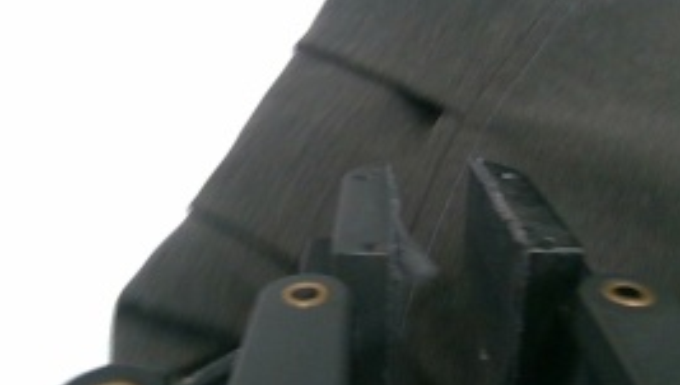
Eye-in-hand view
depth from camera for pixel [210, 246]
about 12.6 cm
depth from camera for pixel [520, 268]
about 7.3 cm
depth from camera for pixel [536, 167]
about 13.4 cm
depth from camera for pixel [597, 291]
about 6.8 cm
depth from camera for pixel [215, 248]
about 12.6 cm
